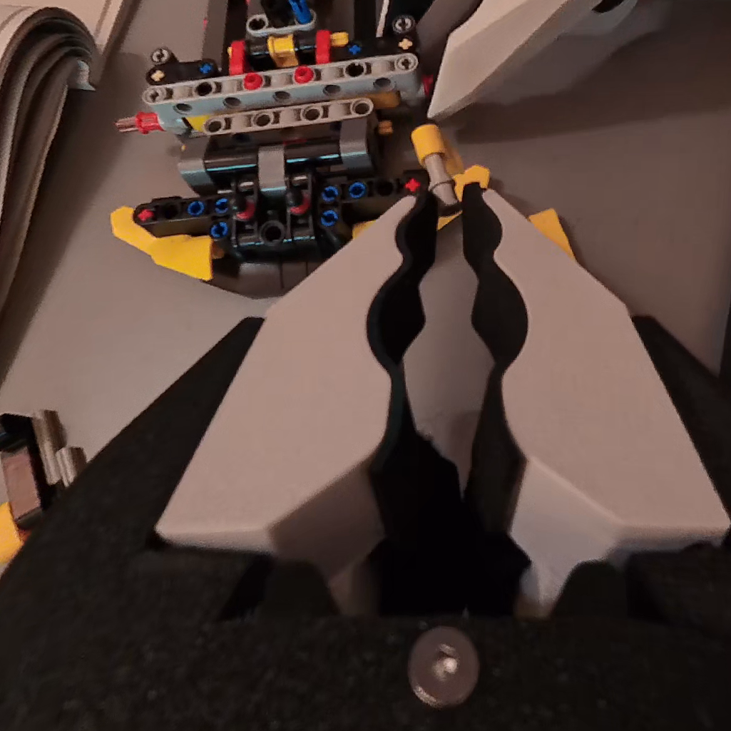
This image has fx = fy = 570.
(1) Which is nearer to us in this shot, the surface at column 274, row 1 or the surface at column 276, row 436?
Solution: the surface at column 276, row 436
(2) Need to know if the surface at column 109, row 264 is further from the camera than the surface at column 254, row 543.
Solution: yes
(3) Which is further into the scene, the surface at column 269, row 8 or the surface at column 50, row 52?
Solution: the surface at column 50, row 52
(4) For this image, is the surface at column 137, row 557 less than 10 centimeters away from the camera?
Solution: yes
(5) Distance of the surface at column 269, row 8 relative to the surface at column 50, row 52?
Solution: about 8.6 centimeters
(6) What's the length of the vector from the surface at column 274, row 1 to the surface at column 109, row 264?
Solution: about 10.2 centimeters
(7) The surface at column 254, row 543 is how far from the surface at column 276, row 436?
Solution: about 1.5 centimeters
